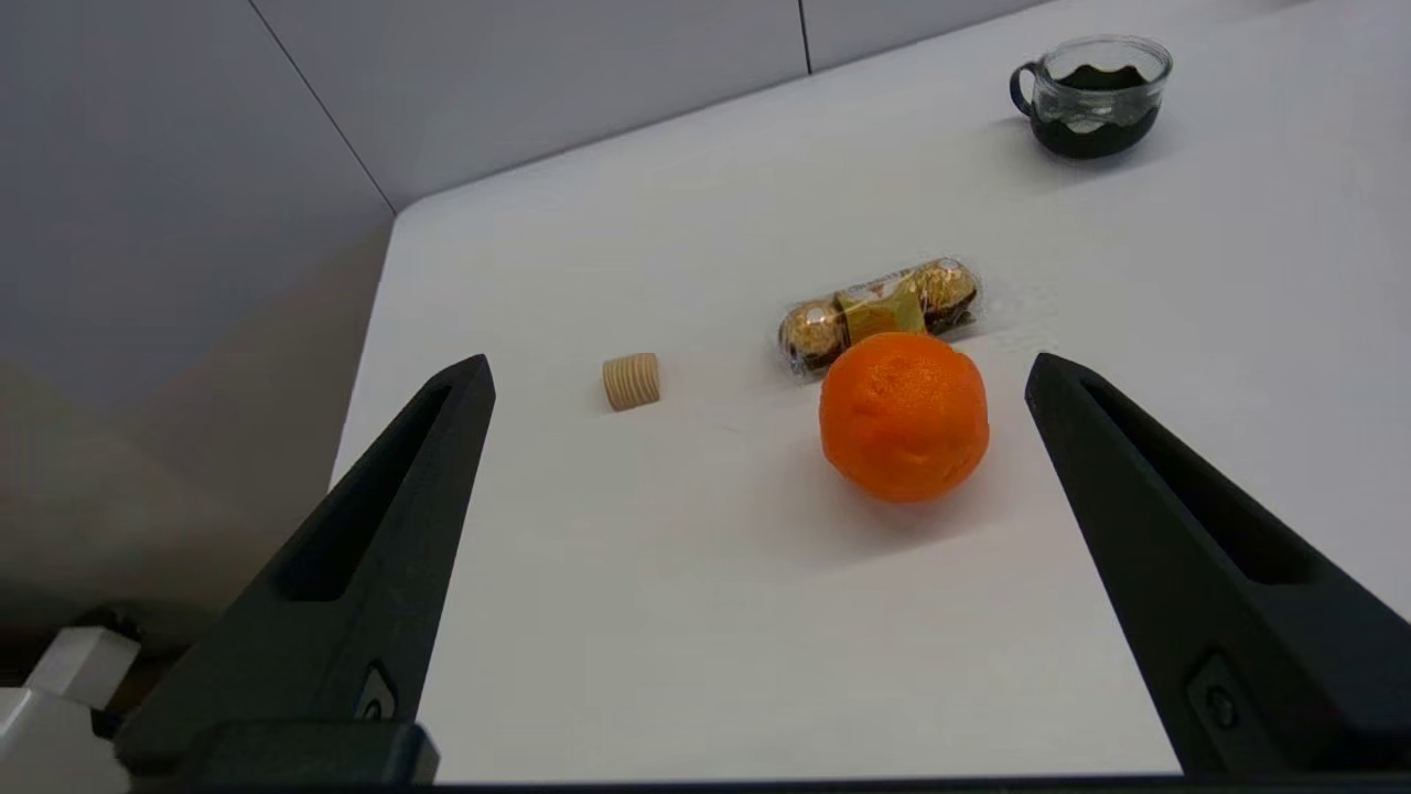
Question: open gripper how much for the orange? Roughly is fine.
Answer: 0.07 m

